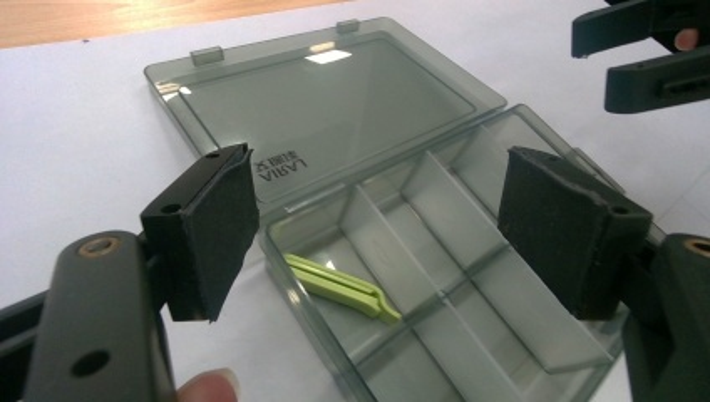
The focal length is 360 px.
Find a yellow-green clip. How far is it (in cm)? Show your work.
Pixel: (327, 282)
Endpoints: (337, 301), (347, 275)
Size in the image = sqrt((347 - 337)^2 + (301 - 275)^2) = 28 px
Physical size: about 1.3 cm
Depth = focal length * physical size / size in the image = 360 * 1.3 / 28 = 16.7 cm
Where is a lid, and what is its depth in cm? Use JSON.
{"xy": [334, 96], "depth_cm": 25.9}
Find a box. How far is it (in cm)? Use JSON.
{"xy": [380, 134], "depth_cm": 25.0}
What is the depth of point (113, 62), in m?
0.23
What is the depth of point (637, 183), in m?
0.30
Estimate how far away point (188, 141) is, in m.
0.21
